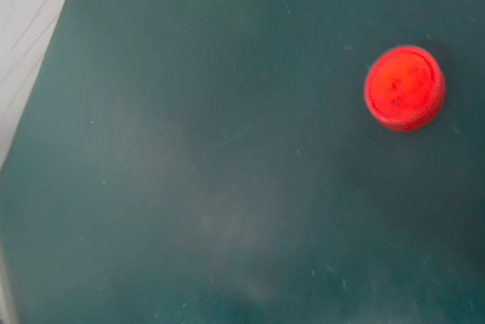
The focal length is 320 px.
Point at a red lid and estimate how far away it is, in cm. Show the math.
Pixel: (406, 80)
Endpoints: (377, 60), (434, 117)
Apparent span = √((434 − 377)² + (117 − 60)²) = 81 px
Real span ≈ 3.5 cm
Depth = focal length × real span / apparent span = 320 × 3.5 / 81 = 13.8 cm
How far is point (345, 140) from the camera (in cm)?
16.8
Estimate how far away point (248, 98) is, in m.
0.21
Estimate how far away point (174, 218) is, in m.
0.23
